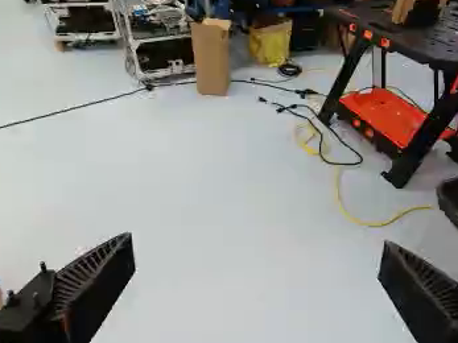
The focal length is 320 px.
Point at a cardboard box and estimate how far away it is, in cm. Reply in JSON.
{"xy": [210, 36], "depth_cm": 206.5}
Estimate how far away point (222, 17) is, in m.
2.338
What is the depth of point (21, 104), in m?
2.112
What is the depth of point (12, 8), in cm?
390.0
